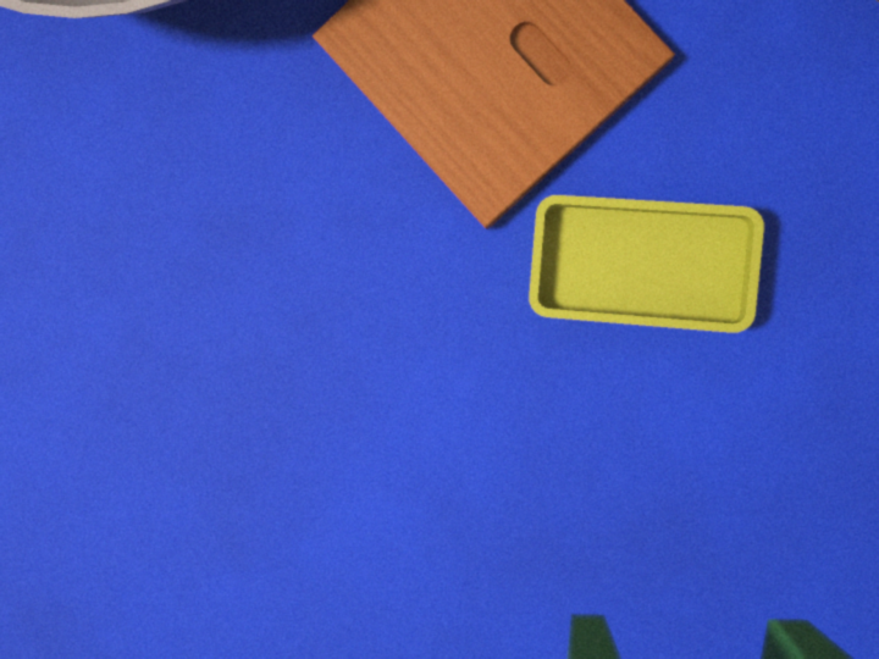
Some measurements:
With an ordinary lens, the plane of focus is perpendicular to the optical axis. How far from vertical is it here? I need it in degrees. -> About 81 deg.
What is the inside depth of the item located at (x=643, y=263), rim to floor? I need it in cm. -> About 0.8 centimetres.
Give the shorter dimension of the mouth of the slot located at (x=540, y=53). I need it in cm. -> About 1.0 centimetres.
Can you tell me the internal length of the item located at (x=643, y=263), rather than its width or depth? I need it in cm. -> About 6.1 centimetres.
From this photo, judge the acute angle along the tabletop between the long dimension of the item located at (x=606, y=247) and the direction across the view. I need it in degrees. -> About 5 deg.
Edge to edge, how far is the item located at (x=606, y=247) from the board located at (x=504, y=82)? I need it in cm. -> About 0.6 centimetres.
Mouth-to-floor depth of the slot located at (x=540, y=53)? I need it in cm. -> About 0.3 centimetres.
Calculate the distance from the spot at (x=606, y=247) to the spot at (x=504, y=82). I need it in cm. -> About 5.9 centimetres.
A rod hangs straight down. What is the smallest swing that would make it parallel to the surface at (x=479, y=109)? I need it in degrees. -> About 90 deg.
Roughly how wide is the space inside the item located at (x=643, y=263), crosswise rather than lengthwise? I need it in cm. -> About 3.2 centimetres.
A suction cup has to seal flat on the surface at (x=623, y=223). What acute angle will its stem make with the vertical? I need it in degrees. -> About 0 deg.
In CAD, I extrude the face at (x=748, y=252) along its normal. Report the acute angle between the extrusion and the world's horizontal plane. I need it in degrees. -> About 8 deg.
